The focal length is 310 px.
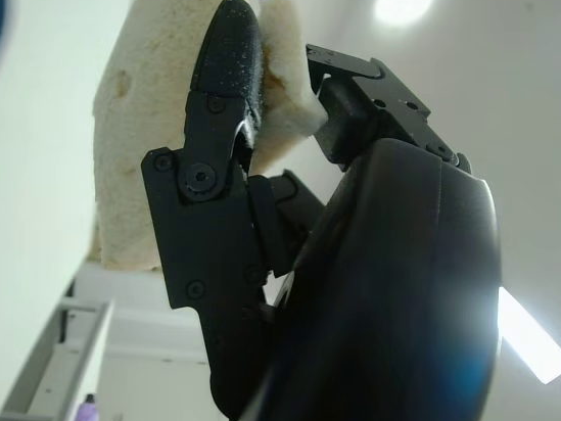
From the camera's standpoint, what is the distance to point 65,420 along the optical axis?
97.1cm

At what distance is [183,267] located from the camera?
0.069 metres

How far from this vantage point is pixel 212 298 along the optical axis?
69 millimetres

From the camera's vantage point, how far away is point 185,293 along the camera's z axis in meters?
0.069

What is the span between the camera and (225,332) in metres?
0.068

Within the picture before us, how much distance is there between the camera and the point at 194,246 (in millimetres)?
70

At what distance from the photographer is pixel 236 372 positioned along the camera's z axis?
0.219ft

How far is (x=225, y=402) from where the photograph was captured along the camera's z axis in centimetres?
6.6
